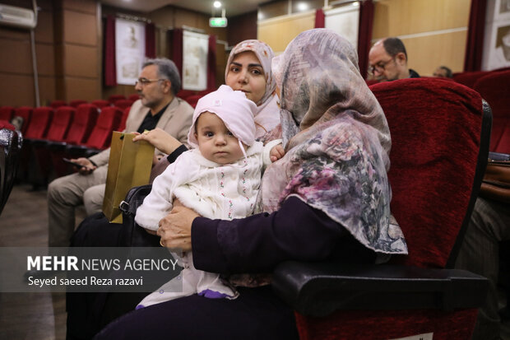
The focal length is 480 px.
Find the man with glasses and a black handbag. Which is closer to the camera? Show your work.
Man with glasses: pixel (95, 165), depth ~ 225.5 cm
Black handbag: pixel (129, 222), depth ~ 135.1 cm
Compare the depths: 135.1 < 225.5
Closer: black handbag
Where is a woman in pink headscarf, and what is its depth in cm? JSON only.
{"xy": [243, 81], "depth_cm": 163.8}
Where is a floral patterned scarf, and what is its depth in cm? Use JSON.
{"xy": [332, 141], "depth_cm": 98.4}
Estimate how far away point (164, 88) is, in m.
2.203
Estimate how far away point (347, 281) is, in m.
0.889
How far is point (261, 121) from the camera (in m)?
1.583
